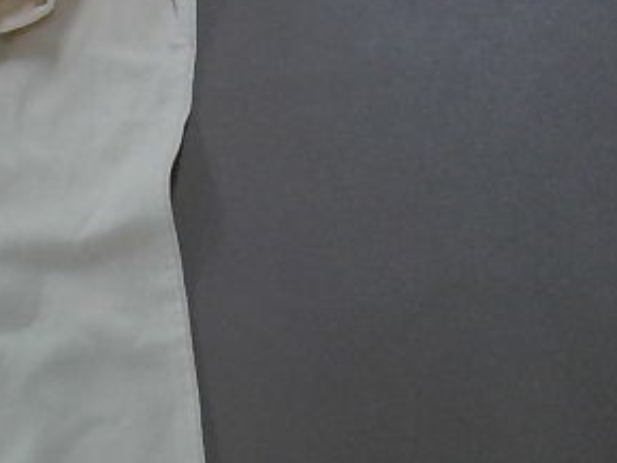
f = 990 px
distance from camera to the point at (566,432)? Round it.
Answer:
0.28 m
Tell me the distance from the viewpoint to the point at (265,43). Round it.
Answer:
0.34 m
Estimate depth: the point at (26,184). Round it.
Answer:
0.32 m
Measure the straight-line distance from the point at (265,43) to the point at (310,368). Round it.
Answer:
0.12 m
The point at (370,378) is how far from the camera? Round it.
Answer:
0.29 m
From the camera, how far is the point at (310,368)? Round it.
Answer:
0.29 m
How far back from the lens is the point at (554,257)? Round it.
Answer:
0.30 m
Please report the distance between the lens and the point at (276,16). Round it.
Answer:
0.35 m
